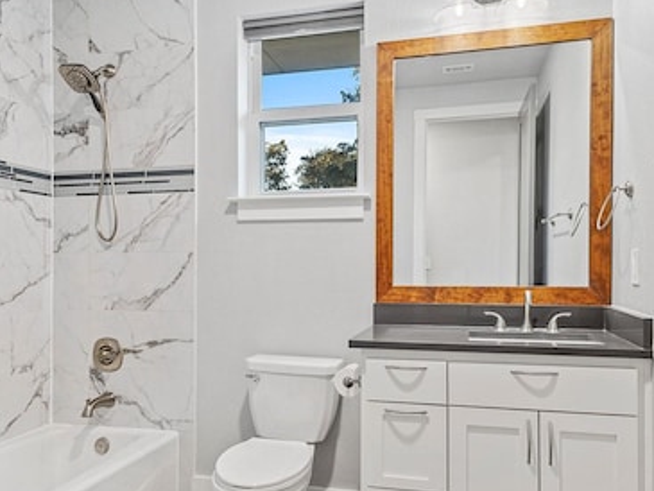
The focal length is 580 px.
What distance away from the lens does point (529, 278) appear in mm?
2443

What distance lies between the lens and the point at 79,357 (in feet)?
9.75

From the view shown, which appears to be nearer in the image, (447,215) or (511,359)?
(511,359)

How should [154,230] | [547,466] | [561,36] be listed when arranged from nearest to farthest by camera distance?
[547,466], [561,36], [154,230]

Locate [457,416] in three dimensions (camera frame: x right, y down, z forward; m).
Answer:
(0.45, 0.58, 1.95)

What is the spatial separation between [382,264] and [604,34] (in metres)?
1.29

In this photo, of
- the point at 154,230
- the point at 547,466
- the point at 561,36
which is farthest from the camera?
the point at 154,230

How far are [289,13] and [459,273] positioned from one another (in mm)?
1447

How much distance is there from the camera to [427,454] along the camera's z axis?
77.6 inches

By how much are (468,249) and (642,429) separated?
975mm

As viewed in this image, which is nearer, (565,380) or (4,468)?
(565,380)

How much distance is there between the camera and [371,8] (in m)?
2.67

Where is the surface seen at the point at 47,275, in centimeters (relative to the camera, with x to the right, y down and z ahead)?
(-144, 16, 301)

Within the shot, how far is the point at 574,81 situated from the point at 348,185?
104cm

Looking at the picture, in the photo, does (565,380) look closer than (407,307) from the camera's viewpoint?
Yes

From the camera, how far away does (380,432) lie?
202 centimetres

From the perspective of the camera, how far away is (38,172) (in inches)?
117

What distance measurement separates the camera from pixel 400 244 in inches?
102

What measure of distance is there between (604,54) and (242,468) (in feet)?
7.02

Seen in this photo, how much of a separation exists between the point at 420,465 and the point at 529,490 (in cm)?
36

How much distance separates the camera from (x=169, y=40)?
115 inches

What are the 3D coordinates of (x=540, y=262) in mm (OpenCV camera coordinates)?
(894, 75, 2435)

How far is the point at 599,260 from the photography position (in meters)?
2.36
